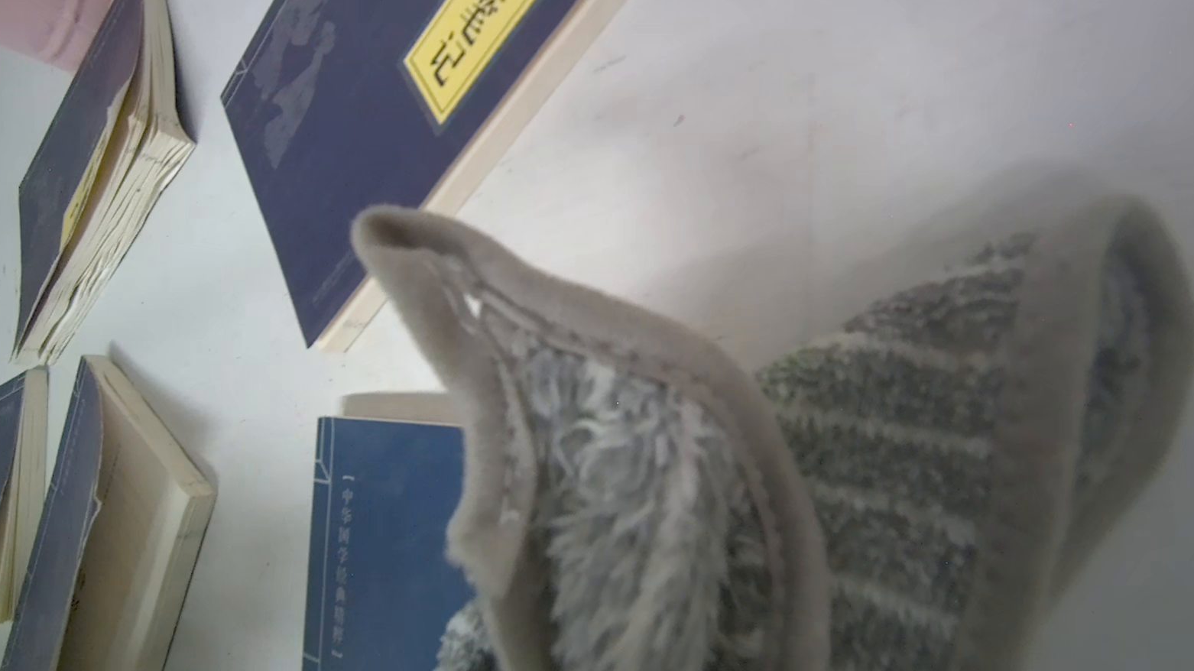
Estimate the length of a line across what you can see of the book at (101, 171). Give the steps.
Physical size ≈ 18.1 cm
Endpoints: (14, 342), (171, 38)
Size in the image = √((171 − 14)² + (342 − 38)²) = 342 px
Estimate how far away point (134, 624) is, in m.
0.203
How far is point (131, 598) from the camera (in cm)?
20.6
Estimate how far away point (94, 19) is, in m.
0.279
